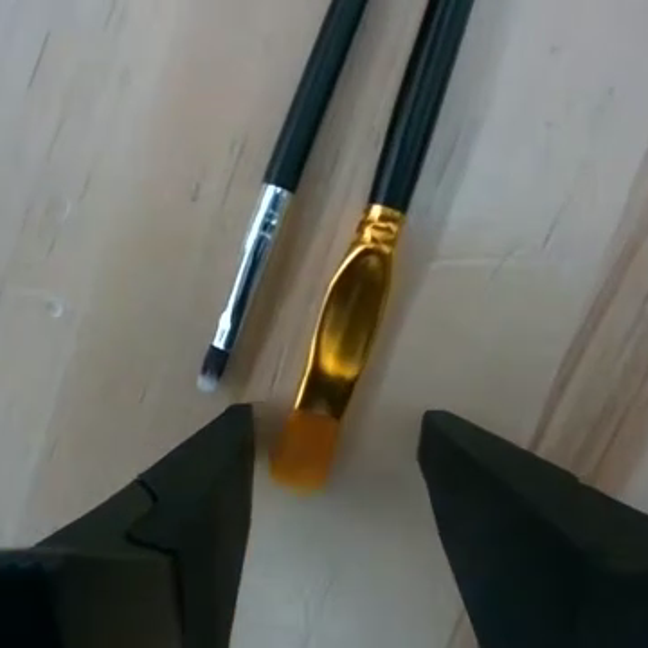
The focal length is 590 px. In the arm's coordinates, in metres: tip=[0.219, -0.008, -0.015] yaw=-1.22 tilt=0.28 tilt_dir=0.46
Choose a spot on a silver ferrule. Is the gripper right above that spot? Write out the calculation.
Silver ferrule: at (276, 197)
Where the gripper would land: (341, 431)
Error right in the picture ~ -0.011 m
Error up in the picture ~ 0.041 m
Picture right, in the arm's axes = (cos(yaw), sin(yaw)) = (cos(-1.22), sin(-1.22)) = (0.344, -0.939)
Picture up, in the arm's axes = (-sin(yaw), cos(yaw)) = (0.939, 0.344)
Move = error right * picture right + error up * picture up = -0.011 * (0.344, -0.939) + 0.041 * (0.939, 0.344) = (0.035, 0.024) m
Goal = tip + move = (0.219, -0.008) + (0.035, 0.024) = (0.254, 0.016) m
Distance to move = sqrt(0.035**2 + 0.024**2) = 0.042 m
Lined up (within 0.02 m)? 0.042 >= 0.02, so no
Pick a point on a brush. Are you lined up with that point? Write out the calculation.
Brush: at (351, 303)
Where the gripper would land: (341, 431)
Error right in the picture ~ 0.000 m
Error up in the picture ~ 0.024 m
Picture right, in the arm's axes = (cos(yaw), sin(yaw)) = (cos(-1.22), sin(-1.22)) = (0.344, -0.939)
Picture up, in the arm's axes = (-sin(yaw), cos(yaw)) = (0.939, 0.344)
Move = error right * picture right + error up * picture up = 0.000 * (0.344, -0.939) + 0.024 * (0.939, 0.344) = (0.023, 0.008) m
Goal = tip + move = (0.219, -0.008) + (0.023, 0.008) = (0.242, 0.000) m
Distance to move = sqrt(0.023**2 + 0.008**2) = 0.024 m
Lined up (within 0.02 m)? 0.024 >= 0.02, so no
